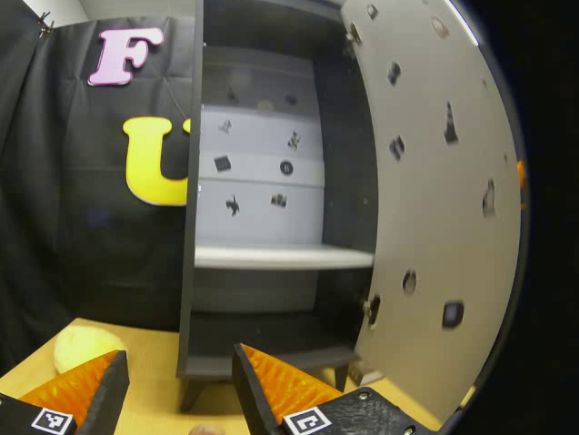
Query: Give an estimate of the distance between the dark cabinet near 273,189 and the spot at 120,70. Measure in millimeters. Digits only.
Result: 768
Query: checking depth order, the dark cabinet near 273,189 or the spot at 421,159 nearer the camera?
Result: spot at 421,159
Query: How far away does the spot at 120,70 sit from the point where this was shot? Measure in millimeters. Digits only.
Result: 803
